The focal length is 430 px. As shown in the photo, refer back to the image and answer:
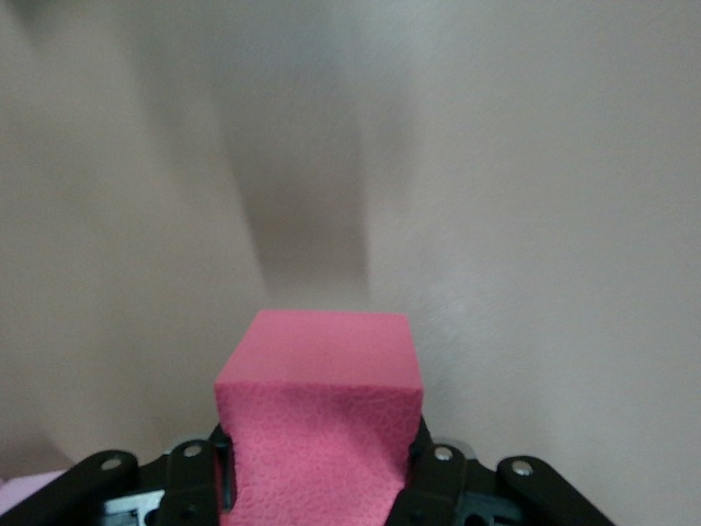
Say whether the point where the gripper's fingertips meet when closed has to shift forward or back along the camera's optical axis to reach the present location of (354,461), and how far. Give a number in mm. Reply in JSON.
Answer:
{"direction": "back", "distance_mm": 42}

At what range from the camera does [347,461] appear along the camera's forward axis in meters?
0.123

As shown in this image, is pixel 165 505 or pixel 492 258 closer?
pixel 165 505

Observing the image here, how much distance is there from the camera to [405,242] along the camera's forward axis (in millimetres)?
248

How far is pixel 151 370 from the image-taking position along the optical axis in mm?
285

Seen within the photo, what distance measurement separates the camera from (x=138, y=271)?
26.4cm

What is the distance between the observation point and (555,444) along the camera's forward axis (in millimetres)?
282

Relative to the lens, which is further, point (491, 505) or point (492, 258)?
point (492, 258)

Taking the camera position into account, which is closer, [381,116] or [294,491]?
[294,491]

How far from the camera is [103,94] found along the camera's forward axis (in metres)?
0.235

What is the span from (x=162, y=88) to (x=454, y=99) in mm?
159

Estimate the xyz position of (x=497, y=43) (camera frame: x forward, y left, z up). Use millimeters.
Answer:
(216, -74, 115)

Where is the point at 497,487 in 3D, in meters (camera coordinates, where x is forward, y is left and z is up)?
(0.109, -0.037, -0.057)

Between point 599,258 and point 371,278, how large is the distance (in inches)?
5.22

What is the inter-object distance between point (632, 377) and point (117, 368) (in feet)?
1.103

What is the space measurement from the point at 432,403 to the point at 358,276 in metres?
0.100

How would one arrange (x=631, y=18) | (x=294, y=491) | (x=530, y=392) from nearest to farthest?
(x=294, y=491) < (x=631, y=18) < (x=530, y=392)

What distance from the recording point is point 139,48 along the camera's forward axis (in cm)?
22.7

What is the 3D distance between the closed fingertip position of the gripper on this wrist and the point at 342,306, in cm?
10.6

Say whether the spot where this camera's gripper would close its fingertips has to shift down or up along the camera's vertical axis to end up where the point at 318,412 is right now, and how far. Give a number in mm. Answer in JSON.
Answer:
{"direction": "up", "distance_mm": 22}

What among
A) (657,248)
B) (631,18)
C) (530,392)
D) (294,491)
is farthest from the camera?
(530,392)

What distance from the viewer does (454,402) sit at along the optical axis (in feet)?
0.910

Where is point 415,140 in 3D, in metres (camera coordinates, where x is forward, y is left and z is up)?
(0.232, -0.034, 0.069)

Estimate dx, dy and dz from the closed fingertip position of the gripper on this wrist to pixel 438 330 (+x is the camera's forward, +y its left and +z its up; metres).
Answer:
(0.099, -0.063, 0.023)

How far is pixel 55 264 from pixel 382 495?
0.829 feet

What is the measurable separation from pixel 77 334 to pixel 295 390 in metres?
0.235

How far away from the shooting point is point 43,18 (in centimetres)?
22.5
